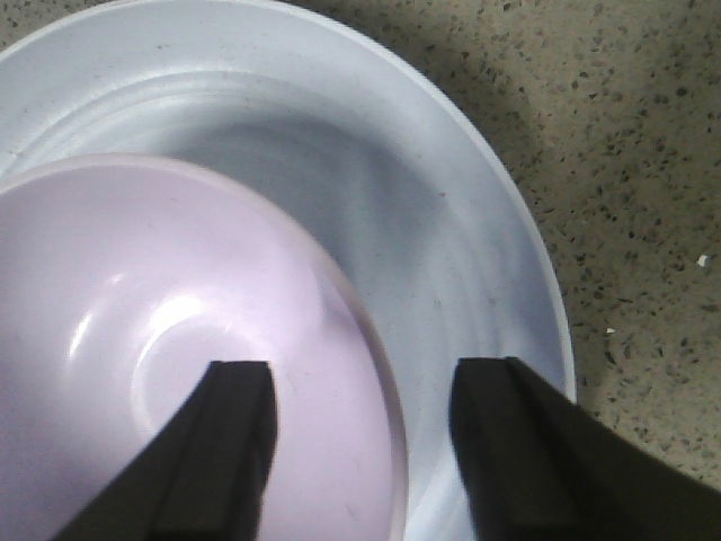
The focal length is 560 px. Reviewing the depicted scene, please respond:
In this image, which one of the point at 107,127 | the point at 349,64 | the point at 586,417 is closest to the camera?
the point at 586,417

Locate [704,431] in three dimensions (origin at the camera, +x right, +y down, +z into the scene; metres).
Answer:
(0.098, 0.051, 0.157)

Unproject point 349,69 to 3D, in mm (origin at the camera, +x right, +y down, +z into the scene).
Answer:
(-2, -51, 155)

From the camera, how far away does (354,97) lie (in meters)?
0.158

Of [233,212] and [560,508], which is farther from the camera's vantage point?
[233,212]

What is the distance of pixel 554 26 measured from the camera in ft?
0.559

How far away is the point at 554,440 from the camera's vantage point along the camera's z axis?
80 millimetres

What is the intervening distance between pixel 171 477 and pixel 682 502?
6.4 cm

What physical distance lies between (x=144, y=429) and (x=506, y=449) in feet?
0.413

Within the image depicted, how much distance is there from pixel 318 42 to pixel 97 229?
78 millimetres

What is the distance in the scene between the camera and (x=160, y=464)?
0.077 m

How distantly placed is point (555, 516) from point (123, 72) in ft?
0.545

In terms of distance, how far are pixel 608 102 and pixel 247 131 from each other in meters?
0.110

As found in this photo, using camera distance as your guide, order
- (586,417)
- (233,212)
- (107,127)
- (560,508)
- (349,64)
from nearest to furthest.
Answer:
1. (560,508)
2. (586,417)
3. (233,212)
4. (349,64)
5. (107,127)

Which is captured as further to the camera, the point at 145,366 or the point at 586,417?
the point at 145,366

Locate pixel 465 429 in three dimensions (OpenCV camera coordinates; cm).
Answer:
(1.9, 3.1, 9.7)

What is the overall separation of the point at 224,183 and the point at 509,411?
7.6cm

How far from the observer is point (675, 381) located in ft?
0.522

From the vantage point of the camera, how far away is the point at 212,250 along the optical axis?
0.152m

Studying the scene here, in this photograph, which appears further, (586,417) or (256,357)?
(256,357)

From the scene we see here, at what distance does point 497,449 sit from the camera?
3.17 inches

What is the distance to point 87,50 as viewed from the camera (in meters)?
0.167

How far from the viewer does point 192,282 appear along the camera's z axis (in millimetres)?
163
